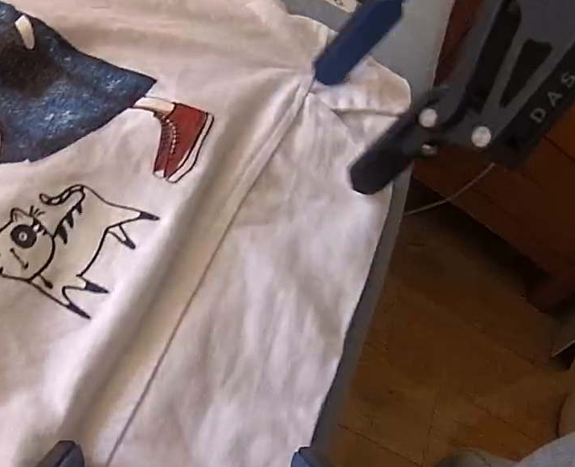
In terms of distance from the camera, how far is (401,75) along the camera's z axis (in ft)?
1.099

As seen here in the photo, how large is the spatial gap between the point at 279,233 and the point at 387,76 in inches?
5.47

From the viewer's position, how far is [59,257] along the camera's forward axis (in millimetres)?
177

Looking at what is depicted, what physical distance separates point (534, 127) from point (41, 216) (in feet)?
0.534

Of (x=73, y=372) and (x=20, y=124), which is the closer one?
(x=73, y=372)

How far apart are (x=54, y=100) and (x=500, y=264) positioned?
0.946 metres

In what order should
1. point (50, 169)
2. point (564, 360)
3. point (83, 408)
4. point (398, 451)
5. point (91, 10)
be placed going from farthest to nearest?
1. point (564, 360)
2. point (398, 451)
3. point (91, 10)
4. point (50, 169)
5. point (83, 408)

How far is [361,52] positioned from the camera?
275 millimetres

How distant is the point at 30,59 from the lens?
0.216 metres

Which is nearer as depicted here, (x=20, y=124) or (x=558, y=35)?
(x=558, y=35)

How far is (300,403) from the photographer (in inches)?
7.39

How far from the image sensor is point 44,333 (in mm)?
162

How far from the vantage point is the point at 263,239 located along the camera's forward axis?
0.717ft

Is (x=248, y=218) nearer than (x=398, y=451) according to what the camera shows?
Yes

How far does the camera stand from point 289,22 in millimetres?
302

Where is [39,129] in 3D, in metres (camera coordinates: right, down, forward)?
(-0.087, -0.039, 0.199)

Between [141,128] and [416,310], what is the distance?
0.732 m

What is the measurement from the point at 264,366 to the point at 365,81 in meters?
0.174

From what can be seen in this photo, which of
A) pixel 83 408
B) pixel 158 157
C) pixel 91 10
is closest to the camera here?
pixel 83 408

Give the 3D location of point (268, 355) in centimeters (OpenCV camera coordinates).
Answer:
(-0.6, 4.0, 19.2)

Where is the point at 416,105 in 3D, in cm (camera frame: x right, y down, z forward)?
(4.8, -4.8, 21.5)

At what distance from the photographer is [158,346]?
0.177 metres

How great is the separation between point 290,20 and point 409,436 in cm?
63.9
